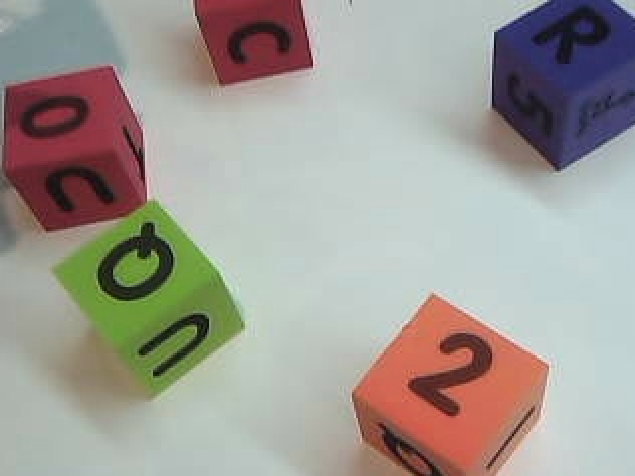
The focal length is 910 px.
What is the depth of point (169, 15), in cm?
51.0
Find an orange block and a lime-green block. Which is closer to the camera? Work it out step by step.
Orange block: at (451, 398), depth: about 32.1 cm
Lime-green block: at (147, 288), depth: about 36.2 cm
Compare the depths: 32.1 < 36.2
Answer: orange block
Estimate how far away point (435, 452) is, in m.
0.314
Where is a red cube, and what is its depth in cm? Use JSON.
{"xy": [250, 13], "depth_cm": 43.8}
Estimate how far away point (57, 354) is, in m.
0.411
